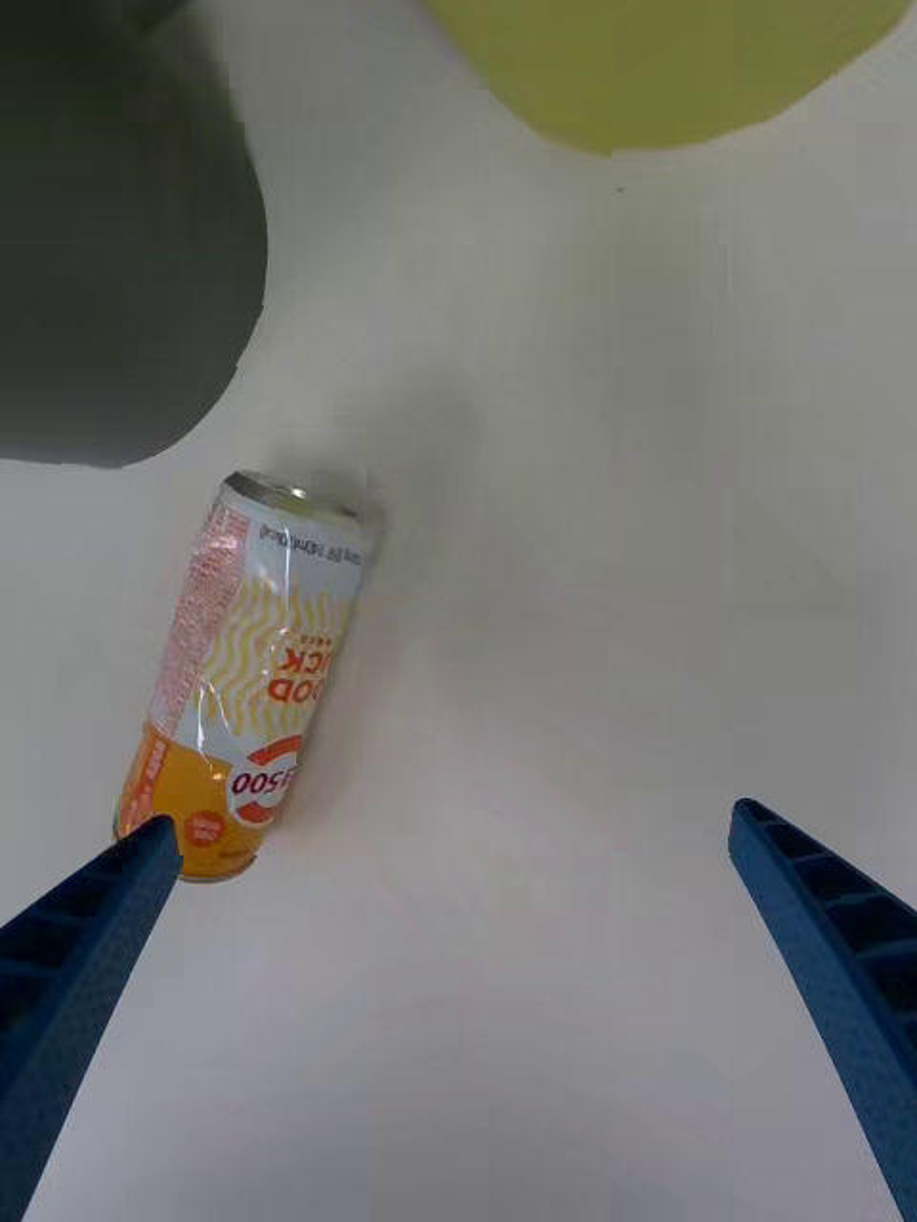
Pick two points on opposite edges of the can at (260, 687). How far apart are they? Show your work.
True size ≈ 5.2 cm
Opposite edges: (163, 656), (316, 706)
Size in the image = √((316 − 163)² + (706 − 656)²) = 161 px
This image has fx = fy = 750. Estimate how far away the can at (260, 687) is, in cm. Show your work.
Depth = focal length × true size / size in the image = 750 × 5.2 / 161 = 24.2 cm
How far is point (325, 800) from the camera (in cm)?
27.5
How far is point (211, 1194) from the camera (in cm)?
29.9
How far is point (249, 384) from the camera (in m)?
0.288
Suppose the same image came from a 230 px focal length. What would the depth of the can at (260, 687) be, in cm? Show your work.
Depth = focal length × true size / size in the image = 230 × 5.2 / 161 = 7.4 cm
